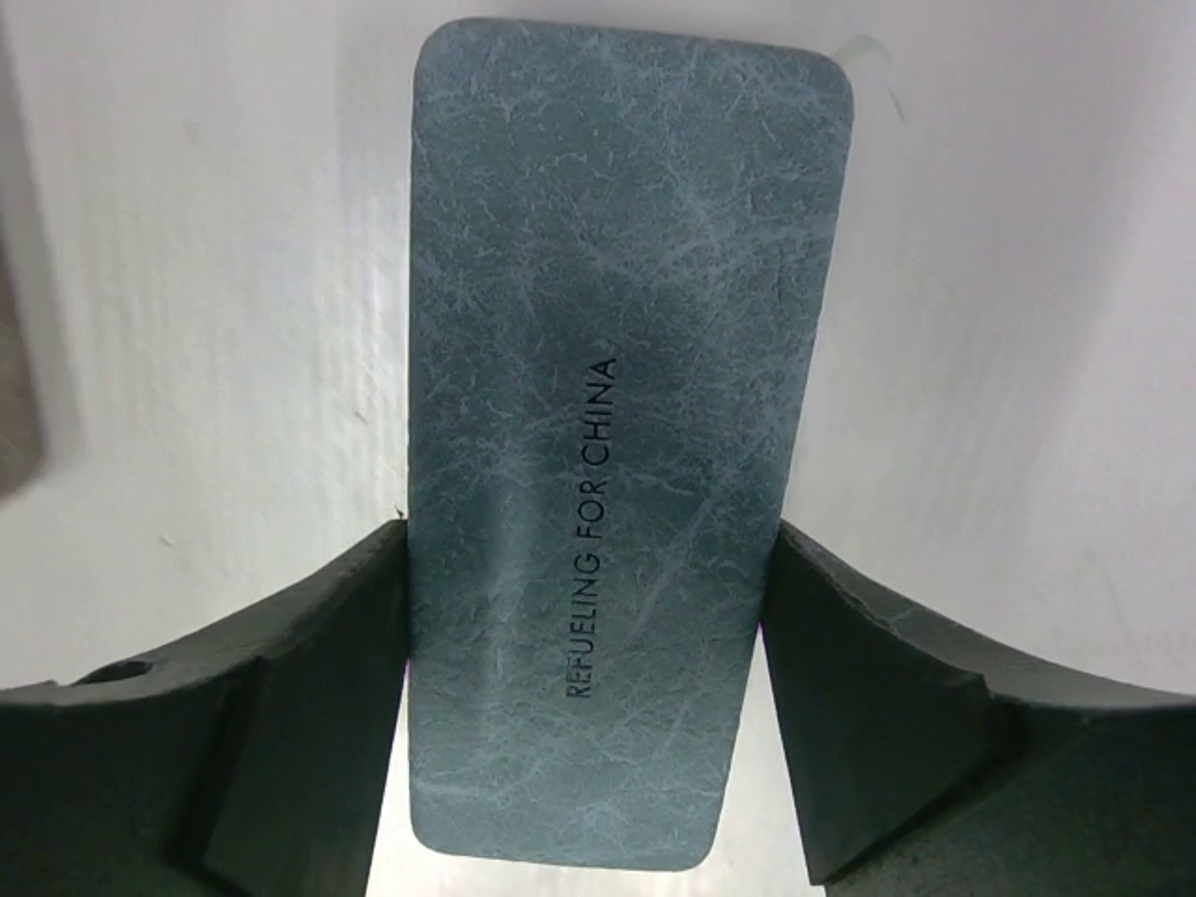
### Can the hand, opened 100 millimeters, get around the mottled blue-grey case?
yes

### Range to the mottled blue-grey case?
It's about 108 millimeters away.

